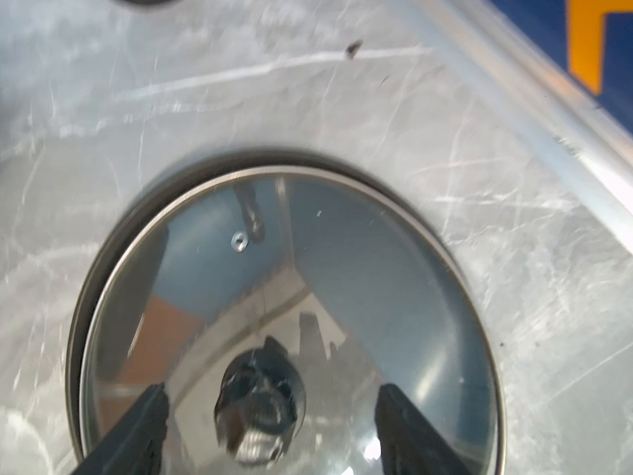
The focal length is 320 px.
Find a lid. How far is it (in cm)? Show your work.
Position in the image: (283, 295)
Opposite edges: (70, 341), (484, 336)
Apparent size = √((484 - 70)² + (341 - 336)²) = 414 px
Actual size ≈ 25.9 cm
Distance from the camera = focal length · actual size / apparent size = 320 · 25.9 / 414 = 20.0 cm
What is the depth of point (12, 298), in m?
0.24
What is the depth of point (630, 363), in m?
0.18
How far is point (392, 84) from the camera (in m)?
0.22
